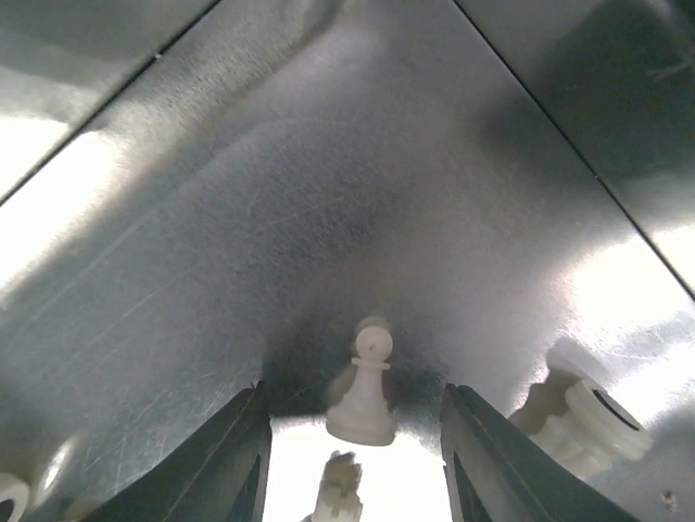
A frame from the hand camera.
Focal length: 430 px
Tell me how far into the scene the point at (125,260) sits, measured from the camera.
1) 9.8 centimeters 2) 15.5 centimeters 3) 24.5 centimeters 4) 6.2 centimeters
1
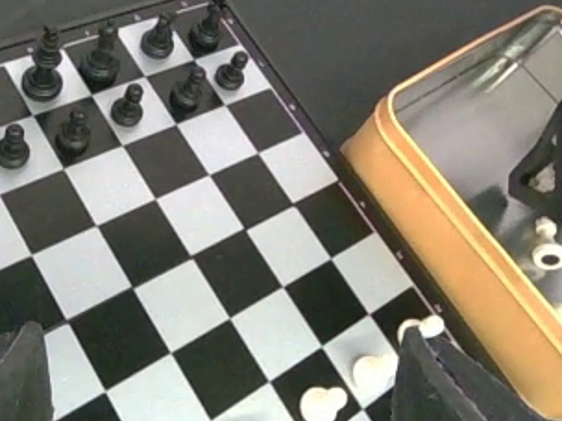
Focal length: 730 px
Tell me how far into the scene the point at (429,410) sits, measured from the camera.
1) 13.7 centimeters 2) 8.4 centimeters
2
